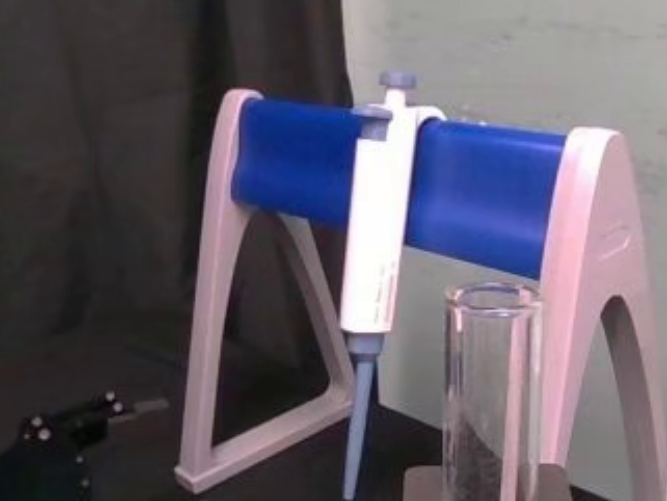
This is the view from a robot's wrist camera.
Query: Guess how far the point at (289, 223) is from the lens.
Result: Close to 604 mm.
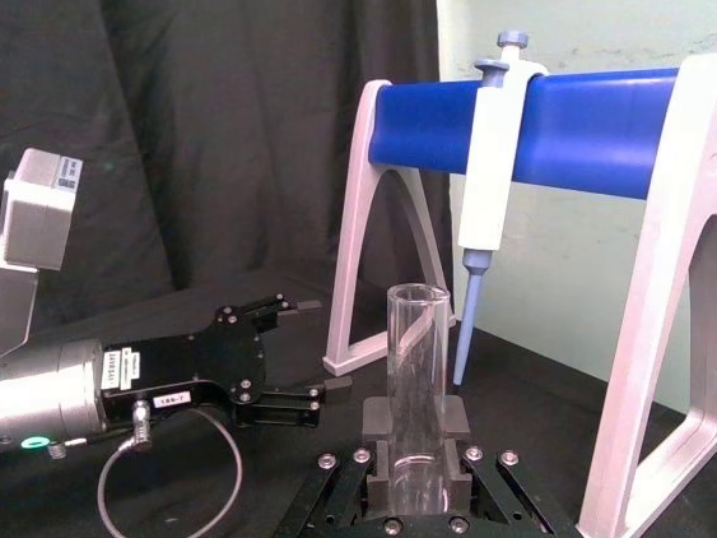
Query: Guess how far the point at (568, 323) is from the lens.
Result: Close to 840 mm.
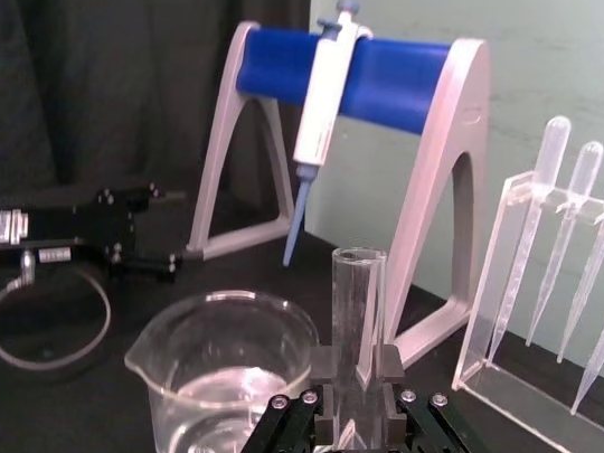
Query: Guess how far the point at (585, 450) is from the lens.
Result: Close to 319 mm.
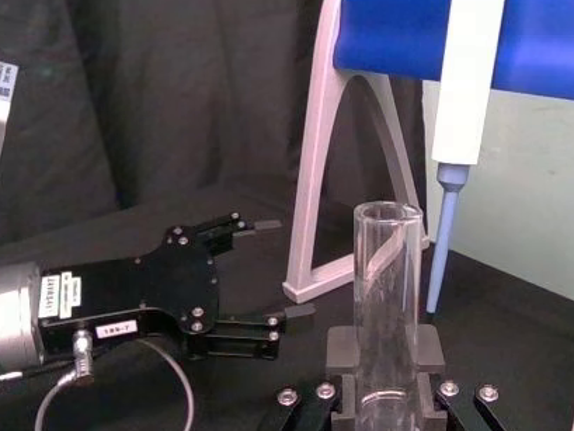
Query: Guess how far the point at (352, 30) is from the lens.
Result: Close to 429 mm.
